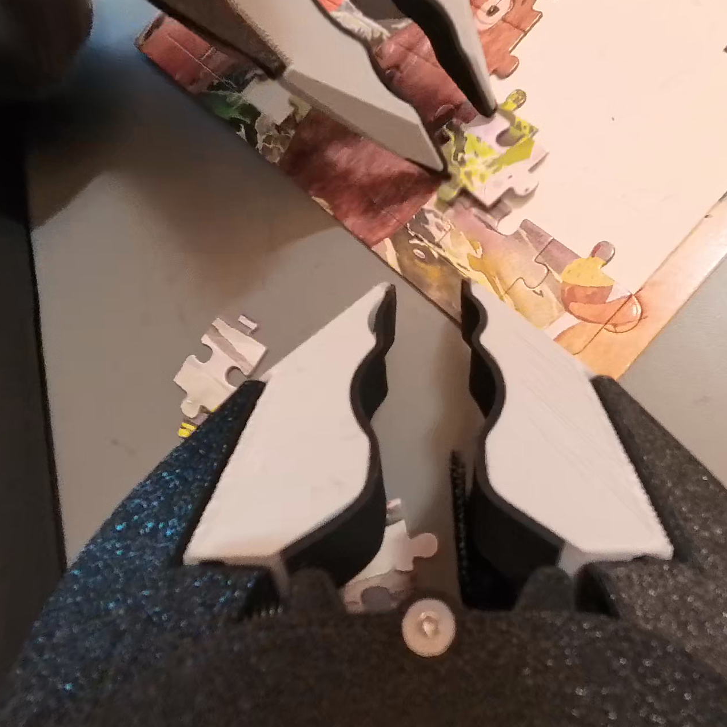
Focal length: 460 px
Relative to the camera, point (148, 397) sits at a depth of 21.8 centimetres.
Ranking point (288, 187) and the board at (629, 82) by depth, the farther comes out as point (288, 187).
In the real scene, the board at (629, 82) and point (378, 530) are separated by 18.2 centimetres, point to point.
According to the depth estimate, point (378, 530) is 7.9 centimetres from the camera.
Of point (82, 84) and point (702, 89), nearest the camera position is point (702, 89).
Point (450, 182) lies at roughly 17.7 centimetres from the camera.
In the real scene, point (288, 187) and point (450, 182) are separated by 7.4 centimetres, point to point.
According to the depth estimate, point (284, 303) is 19.9 centimetres from the camera.
